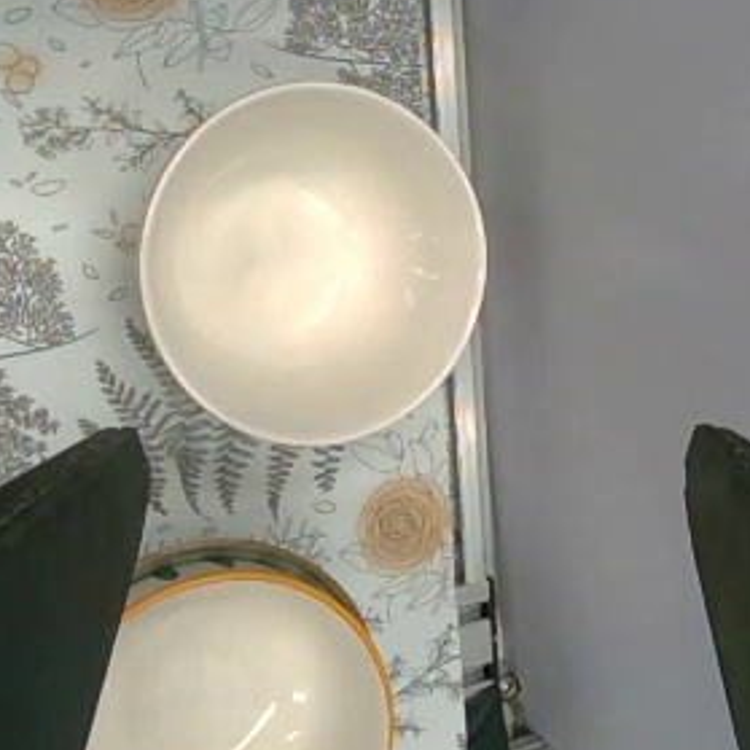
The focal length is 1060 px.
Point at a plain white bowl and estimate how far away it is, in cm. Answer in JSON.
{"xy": [310, 235], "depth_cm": 39.7}
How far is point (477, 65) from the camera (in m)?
0.450
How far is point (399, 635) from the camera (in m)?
0.437
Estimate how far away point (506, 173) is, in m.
0.443
